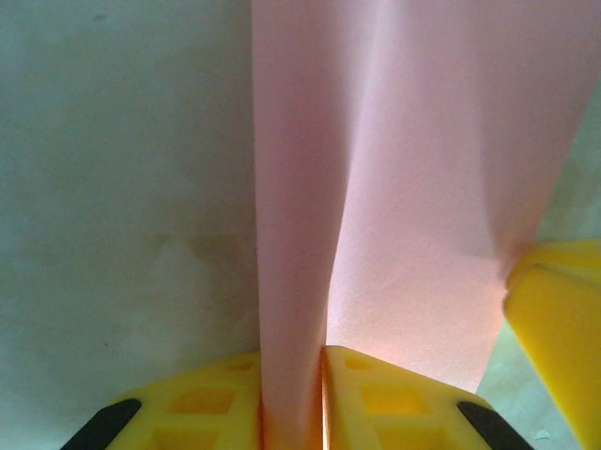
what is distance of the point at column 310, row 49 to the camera 6.9 centimeters
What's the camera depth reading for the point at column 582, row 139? 9.8 centimeters
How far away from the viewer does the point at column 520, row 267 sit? 10.5 centimeters
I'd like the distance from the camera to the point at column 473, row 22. 7.6 centimeters
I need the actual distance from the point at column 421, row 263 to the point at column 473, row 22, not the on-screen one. 5.7 centimeters
